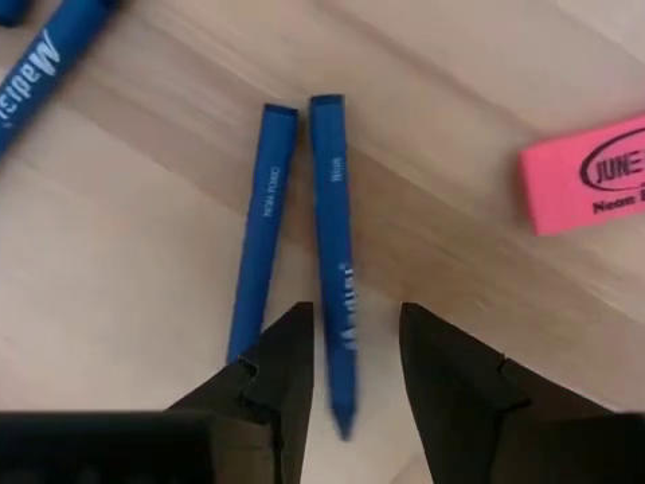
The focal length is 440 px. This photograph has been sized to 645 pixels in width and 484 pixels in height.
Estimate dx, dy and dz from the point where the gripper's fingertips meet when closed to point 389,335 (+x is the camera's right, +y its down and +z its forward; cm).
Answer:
(0.7, 0.5, 0.2)

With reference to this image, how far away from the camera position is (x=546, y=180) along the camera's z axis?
9.5 centimetres

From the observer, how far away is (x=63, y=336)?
0.120 metres

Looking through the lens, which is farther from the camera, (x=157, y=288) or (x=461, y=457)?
(x=157, y=288)

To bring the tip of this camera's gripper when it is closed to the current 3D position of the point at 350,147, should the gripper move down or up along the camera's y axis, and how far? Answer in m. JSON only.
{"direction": "up", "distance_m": 0.041}

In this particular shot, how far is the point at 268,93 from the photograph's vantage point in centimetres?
10.0

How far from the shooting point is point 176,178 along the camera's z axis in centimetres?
10.6

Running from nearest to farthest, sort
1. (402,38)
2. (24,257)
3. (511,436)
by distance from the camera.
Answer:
1. (511,436)
2. (402,38)
3. (24,257)

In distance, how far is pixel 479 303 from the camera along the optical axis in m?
0.107

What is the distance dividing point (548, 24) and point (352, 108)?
1.74 inches

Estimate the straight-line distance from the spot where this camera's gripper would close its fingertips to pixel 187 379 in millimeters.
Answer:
52

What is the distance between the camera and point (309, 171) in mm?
103

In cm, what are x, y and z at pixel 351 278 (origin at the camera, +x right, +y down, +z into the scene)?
(0.7, 0.9, 10.4)

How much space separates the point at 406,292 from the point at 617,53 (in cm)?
6.9

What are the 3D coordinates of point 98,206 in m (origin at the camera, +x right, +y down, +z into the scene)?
(-0.057, -0.009, 0.110)

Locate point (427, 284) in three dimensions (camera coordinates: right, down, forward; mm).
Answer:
(26, 10, 107)

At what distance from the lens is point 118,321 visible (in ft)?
0.385

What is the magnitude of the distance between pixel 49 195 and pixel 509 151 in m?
0.113

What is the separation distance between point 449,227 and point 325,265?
1.20 inches

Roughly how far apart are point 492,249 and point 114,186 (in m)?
0.094

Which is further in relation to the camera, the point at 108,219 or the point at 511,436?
the point at 108,219

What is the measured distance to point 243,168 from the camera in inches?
4.11

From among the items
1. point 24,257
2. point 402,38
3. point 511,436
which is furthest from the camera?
point 24,257

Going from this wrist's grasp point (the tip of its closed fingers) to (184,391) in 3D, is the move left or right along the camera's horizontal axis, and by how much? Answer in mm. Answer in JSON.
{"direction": "left", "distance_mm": 48}

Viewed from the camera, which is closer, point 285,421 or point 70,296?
point 285,421

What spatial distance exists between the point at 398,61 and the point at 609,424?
3.12 inches

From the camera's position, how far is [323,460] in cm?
12.2
